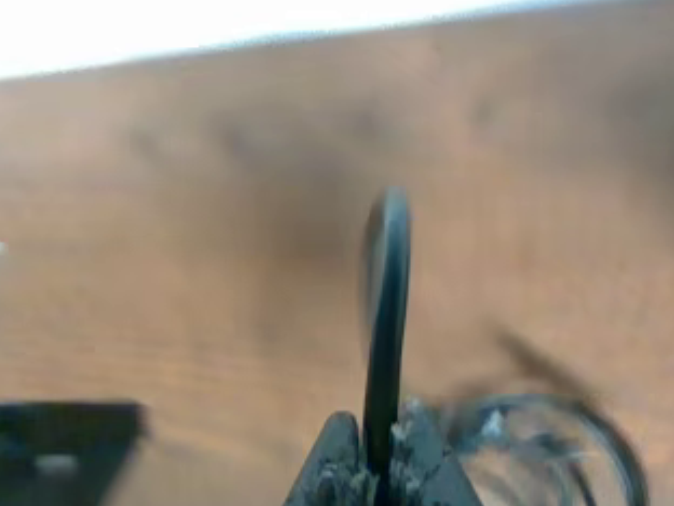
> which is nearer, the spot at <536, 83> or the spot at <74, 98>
the spot at <536, 83>
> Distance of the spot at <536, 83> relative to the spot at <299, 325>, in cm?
approx. 24.3 cm
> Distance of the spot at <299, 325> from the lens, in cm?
approx. 49.6 cm
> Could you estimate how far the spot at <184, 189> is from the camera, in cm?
approx. 56.6 cm
